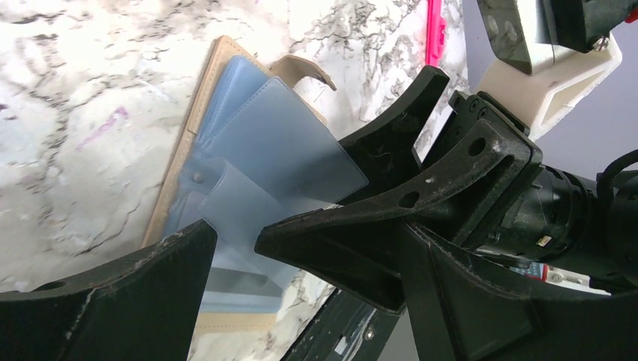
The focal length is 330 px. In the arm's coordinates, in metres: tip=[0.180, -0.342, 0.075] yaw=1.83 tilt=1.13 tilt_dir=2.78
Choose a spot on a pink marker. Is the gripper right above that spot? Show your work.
Pink marker: pixel (435, 35)
Where the gripper would land: (244, 216)
Error right in the image ≈ 0.299 m
Error up in the image ≈ 0.192 m
Image right, in the arm's axes = (cos(yaw), sin(yaw)) = (cos(1.83), sin(1.83)) = (-0.256, 0.967)
Image up, in the arm's axes = (-sin(yaw), cos(yaw)) = (-0.967, -0.256)
Move = error right × image right + error up × image up = 0.299 × (-0.256, 0.967) + 0.192 × (-0.967, -0.256) = (-0.262, 0.240) m
Target = tip + move = (0.180, -0.342) + (-0.262, 0.240) = (-0.082, -0.102) m
Length of the move = √((-0.262)² + 0.240²) = 0.355 m
Lined up (within 0.02 m)? 0.355 ≥ 0.02, so no
